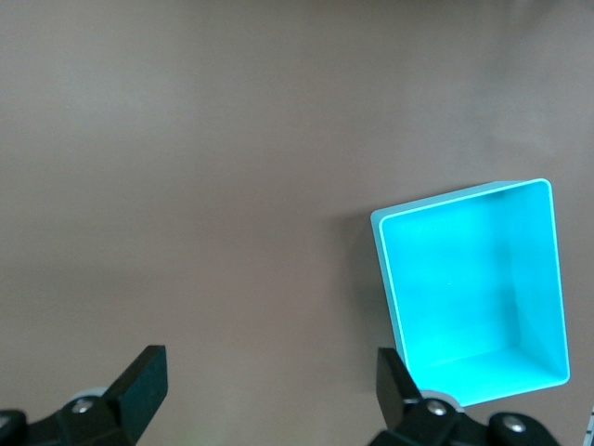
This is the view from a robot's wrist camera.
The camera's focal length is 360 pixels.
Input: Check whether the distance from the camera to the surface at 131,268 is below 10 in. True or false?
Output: false
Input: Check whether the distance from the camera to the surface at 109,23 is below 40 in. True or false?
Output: true
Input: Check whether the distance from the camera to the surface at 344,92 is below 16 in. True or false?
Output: false
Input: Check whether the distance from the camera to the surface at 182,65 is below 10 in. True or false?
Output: false
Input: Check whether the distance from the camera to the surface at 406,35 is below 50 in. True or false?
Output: true
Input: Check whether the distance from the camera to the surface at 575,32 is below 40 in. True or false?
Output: true
